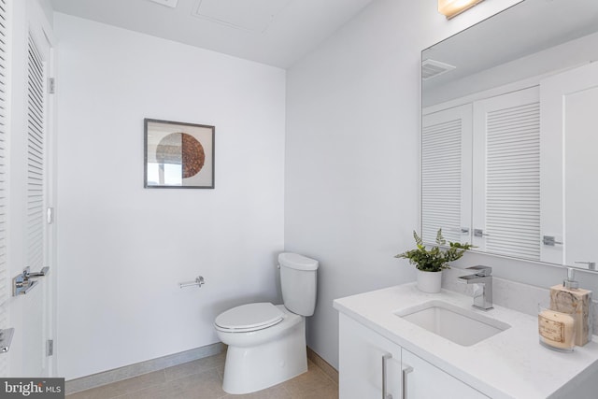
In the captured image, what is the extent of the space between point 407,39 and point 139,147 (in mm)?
1865

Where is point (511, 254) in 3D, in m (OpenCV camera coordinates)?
(0.83, 0.21, 1.13)

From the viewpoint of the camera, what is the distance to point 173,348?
2.20 metres

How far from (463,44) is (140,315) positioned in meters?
2.54

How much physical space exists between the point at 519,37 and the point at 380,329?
1.22m

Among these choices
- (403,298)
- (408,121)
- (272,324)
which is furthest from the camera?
(272,324)

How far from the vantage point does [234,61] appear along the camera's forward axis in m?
2.43

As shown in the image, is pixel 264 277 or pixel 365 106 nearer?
pixel 365 106

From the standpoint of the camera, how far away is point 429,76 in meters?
1.41

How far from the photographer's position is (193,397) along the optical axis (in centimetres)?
185

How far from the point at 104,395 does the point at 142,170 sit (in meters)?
1.49

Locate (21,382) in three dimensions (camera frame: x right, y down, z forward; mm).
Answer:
(-994, 657, 1046)

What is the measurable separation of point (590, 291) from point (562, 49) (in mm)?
814

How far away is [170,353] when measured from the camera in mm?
2186

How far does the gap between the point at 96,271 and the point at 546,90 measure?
2.57 m

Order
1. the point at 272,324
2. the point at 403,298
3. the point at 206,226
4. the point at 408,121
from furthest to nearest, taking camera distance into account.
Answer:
the point at 206,226 > the point at 272,324 > the point at 408,121 > the point at 403,298

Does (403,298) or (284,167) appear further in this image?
(284,167)

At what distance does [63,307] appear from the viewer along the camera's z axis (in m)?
1.87

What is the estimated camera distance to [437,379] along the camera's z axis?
0.81m

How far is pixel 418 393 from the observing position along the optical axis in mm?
858

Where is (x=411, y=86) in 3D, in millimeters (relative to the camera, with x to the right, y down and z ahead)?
(581, -584, 1505)

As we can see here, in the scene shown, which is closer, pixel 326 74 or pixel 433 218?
pixel 433 218

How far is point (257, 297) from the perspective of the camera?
254 centimetres
